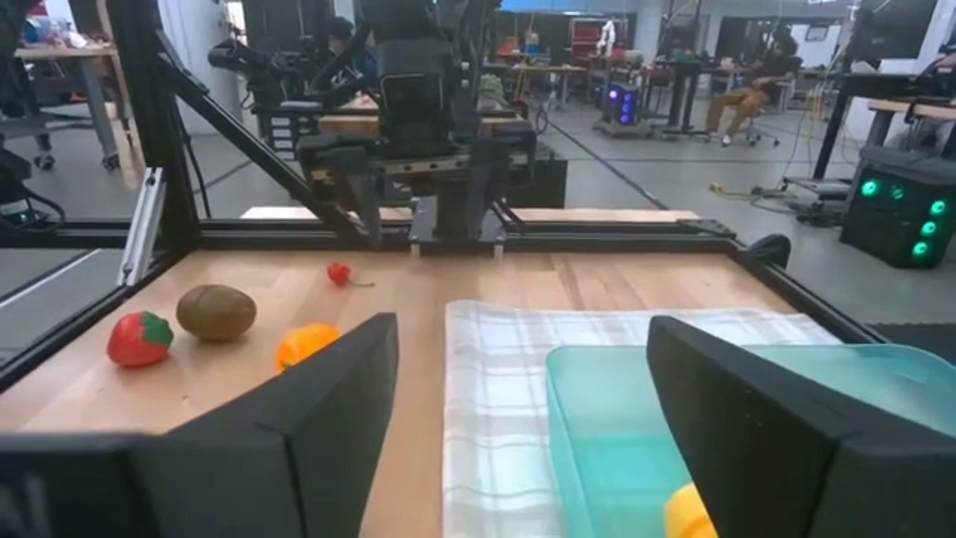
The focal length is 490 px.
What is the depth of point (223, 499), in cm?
4.7
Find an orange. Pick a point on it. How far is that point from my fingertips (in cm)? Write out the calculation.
Where the fingertips would meet: at (522, 347), depth ~ 10.9 cm
Orange: at (306, 338), depth ~ 35.9 cm
Ahead = object depth - fingertip depth = 35.9 - 10.9 = 25.0 cm
Right of the fingertips ~ -13.6 cm
Down from the fingertips ~ 3.6 cm
Straight-line distance = sqrt(ahead**2 + right**2 + down**2) = sqrt(25.0**2 + (-13.6)**2 + 3.6**2) = 28.7 cm
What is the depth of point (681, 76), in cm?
494.7
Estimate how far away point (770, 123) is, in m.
4.95
